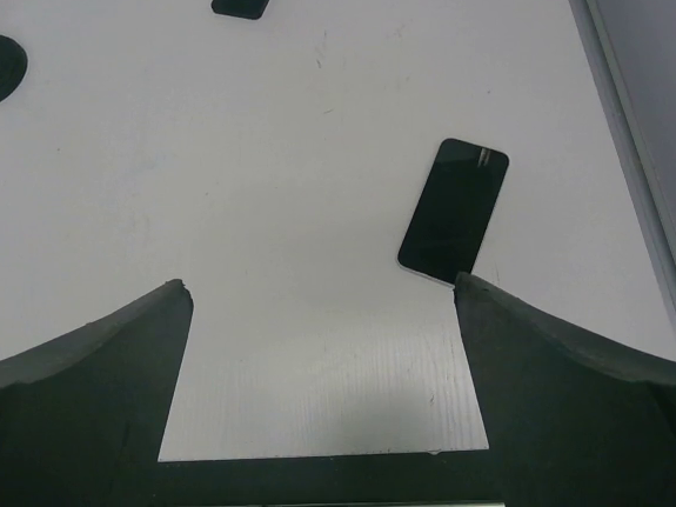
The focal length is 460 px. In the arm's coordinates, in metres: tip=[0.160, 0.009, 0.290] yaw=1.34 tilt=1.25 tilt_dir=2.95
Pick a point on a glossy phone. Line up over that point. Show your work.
Glossy phone: at (454, 226)
Going straight down, the gripper lands at: (365, 363)
Offset right in the picture ≈ 0.090 m
Offset up in the picture ≈ 0.125 m
Picture right, in the arm's axes = (cos(yaw), sin(yaw)) = (cos(1.34), sin(1.34)) = (0.229, 0.973)
Picture up, in the arm's axes = (-sin(yaw), cos(yaw)) = (-0.973, 0.229)
Move = offset right * picture right + offset up * picture up = 0.090 * (0.229, 0.973) + 0.125 * (-0.973, 0.229) = (-0.101, 0.116) m
New position = tip + move = (0.160, 0.009) + (-0.101, 0.116) = (0.059, 0.125) m
Length of the move = sqrt((-0.101)^2 + 0.116^2) = 0.154 m
Already lined up (within 0.02 m)? 0.154 >= 0.02, so no
